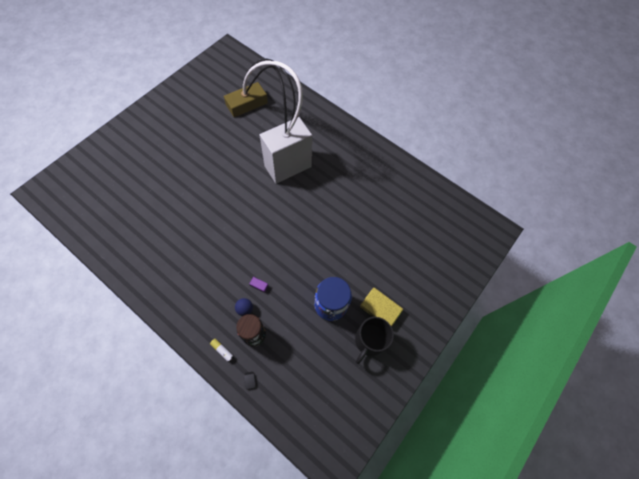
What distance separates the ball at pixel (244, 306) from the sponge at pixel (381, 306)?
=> About 346 mm.
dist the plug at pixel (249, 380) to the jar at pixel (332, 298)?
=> About 280 mm.
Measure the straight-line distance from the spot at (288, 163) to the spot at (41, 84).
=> About 1881 mm.
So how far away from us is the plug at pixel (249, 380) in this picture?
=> About 930 mm.
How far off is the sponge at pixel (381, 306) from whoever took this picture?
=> About 996 mm.
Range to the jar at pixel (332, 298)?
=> About 909 mm.
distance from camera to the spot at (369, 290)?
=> About 1040 mm.
